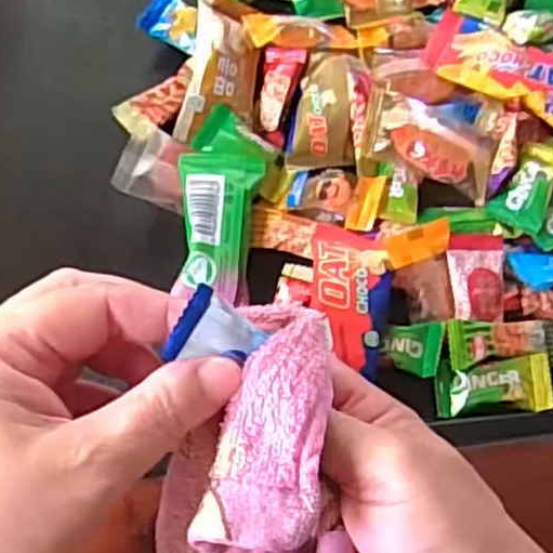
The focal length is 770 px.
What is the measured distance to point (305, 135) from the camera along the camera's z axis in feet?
1.28

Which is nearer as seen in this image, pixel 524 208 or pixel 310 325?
pixel 310 325

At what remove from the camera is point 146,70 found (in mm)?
424

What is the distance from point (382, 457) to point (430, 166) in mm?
188

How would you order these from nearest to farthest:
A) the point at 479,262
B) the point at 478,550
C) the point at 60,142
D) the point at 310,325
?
the point at 478,550, the point at 310,325, the point at 479,262, the point at 60,142

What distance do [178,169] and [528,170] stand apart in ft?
0.55

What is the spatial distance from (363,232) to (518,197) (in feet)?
0.25

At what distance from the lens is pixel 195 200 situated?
36.3 cm

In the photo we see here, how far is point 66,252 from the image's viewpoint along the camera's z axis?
37.7 centimetres

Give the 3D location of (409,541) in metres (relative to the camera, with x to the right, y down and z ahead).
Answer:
(0.041, 0.081, 0.228)

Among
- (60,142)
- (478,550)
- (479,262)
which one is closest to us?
(478,550)

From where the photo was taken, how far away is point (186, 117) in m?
0.39

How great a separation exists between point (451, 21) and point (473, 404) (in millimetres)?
203

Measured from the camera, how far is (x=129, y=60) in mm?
427

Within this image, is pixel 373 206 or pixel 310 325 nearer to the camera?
pixel 310 325

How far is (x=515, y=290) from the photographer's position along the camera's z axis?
1.206 feet

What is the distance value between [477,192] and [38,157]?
0.728 feet

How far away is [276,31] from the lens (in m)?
0.41

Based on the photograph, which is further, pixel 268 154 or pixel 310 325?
pixel 268 154

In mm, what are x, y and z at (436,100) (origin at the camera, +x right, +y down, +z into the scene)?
(83, -89, 415)

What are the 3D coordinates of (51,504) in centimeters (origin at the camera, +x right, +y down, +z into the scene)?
(-6.2, 6.3, 20.4)

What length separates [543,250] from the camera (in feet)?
1.22

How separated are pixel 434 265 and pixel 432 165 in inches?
2.12
